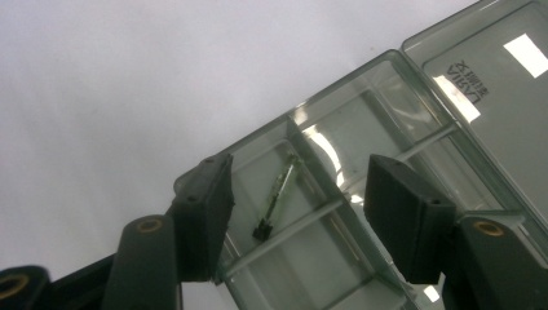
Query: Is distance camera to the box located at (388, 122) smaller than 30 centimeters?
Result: Yes
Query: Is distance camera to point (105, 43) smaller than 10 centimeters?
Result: No
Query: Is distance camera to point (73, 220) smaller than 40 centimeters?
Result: Yes
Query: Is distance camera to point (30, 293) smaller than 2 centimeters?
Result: No
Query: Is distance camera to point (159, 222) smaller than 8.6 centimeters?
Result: Yes
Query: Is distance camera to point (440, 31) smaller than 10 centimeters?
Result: No
